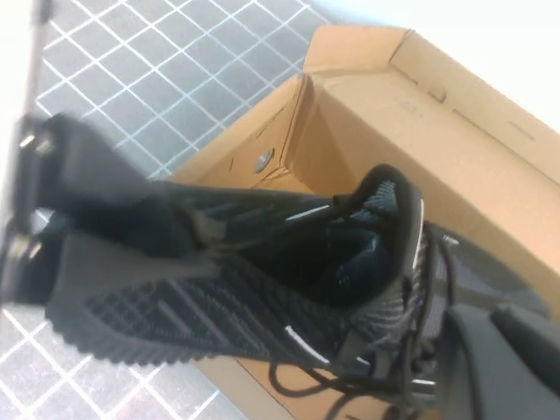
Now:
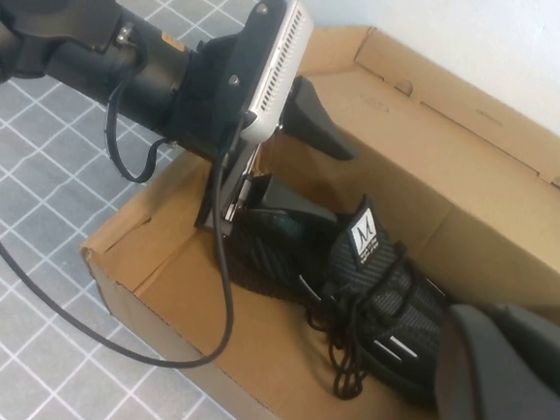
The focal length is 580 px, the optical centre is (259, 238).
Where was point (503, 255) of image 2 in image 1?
[532, 273]
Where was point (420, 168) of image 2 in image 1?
[454, 178]
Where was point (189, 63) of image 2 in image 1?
moved
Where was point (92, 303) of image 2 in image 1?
hidden
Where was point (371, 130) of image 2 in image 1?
[406, 135]
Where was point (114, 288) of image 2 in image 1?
hidden
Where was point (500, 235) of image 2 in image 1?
[532, 252]
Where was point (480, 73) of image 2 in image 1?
[516, 85]
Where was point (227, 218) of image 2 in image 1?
moved
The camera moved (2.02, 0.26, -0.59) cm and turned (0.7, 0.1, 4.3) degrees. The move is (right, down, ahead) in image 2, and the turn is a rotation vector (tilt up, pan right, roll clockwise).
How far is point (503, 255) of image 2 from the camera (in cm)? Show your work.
In image 1: (532, 273)
Lens distortion: small
Corrected for the turn = (532, 273) rotated by (-0.7, -0.1, -4.3) degrees = (533, 260)
Parallax in x = 533 - 503 = 30 px
Pixels from centre = 533 - 259 = 274 px
Depth = (focal length * move right - pixels from centre * move ahead) / parallax = (580 * 2.02 - 274 * (-0.59)) / 30 = (1171.6 - (-161.66)) / 30 = 1333.26 / 30 = 44.4 cm
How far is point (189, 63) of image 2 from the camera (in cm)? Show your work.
In image 1: it moved, so can't triangulate
Depth by eye ~ 34.7 cm
